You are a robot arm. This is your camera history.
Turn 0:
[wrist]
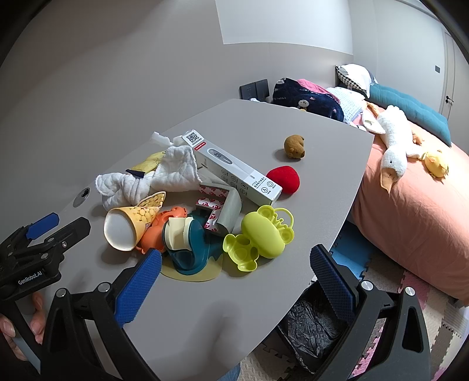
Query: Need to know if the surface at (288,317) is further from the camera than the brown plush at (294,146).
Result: Yes.
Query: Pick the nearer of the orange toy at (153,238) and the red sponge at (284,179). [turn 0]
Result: The orange toy.
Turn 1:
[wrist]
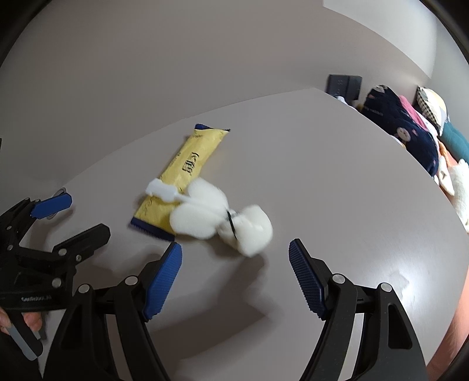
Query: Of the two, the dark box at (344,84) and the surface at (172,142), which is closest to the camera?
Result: The surface at (172,142).
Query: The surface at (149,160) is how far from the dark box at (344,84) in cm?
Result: Approx. 50 centimetres.
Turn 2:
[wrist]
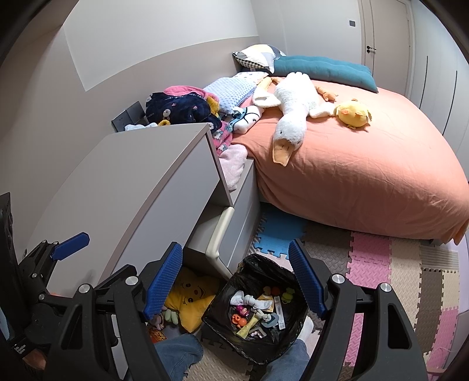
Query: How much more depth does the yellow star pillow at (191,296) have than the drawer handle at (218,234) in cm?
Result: Approx. 18 centimetres.
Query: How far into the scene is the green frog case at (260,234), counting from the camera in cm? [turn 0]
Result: Approx. 18 centimetres.
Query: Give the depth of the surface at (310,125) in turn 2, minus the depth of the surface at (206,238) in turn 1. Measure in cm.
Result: 67 centimetres.
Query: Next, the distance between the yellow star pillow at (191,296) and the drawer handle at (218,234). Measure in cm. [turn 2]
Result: Approx. 42 centimetres.
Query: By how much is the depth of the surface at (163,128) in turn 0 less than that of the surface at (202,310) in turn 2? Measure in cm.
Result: 24 centimetres.
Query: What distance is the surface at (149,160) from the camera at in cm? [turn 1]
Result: Approx. 22 centimetres.
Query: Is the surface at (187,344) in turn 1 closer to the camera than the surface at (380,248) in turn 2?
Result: Yes.
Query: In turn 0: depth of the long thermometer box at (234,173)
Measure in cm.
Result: Approx. 23 centimetres.
